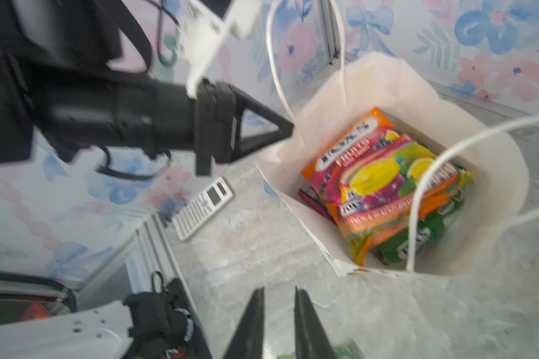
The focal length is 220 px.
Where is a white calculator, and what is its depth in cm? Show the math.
Location: (201, 207)
Edge pixels: (176, 230), (227, 184)
Apparent span = sqrt((227 - 176)^2 + (230 - 184)^2) = 69 px
True span ≈ 17.2 cm
Depth = focal length * true span / apparent span = 220 * 17.2 / 69 = 54.8 cm
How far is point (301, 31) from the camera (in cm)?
63.0
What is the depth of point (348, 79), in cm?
26.2
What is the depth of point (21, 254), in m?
0.49
